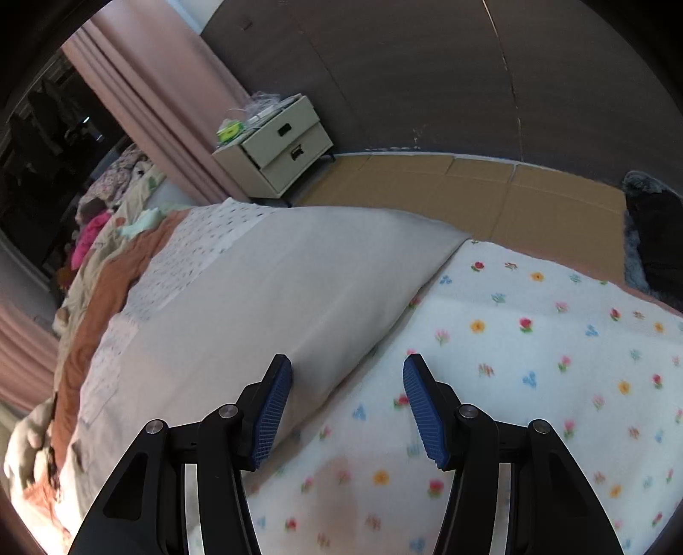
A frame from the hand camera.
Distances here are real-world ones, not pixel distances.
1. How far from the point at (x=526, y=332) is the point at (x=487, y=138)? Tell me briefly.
~94.5 cm
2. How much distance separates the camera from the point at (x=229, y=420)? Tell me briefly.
7.0 cm, roughly.
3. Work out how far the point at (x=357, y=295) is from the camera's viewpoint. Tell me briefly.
About 15.5 cm.
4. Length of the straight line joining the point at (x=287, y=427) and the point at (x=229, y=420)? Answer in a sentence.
It's about 6.3 cm.
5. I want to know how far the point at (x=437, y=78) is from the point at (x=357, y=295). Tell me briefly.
Around 92.1 cm, point to point.
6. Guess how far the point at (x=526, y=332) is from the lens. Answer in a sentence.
I'd estimate 10.4 cm.
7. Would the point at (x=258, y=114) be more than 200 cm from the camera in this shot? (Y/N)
N
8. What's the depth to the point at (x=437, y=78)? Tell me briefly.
Approximately 62.4 cm.
